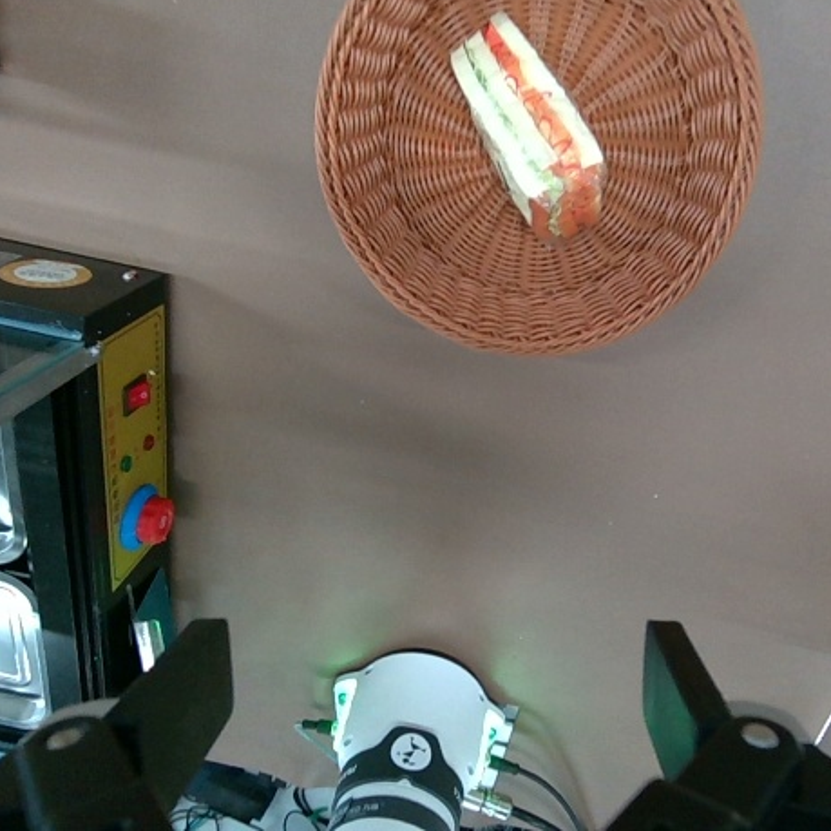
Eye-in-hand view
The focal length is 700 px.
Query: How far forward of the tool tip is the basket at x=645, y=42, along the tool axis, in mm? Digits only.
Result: 352
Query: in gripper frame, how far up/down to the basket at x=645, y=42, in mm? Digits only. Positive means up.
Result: 243
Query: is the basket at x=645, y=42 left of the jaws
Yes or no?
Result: no
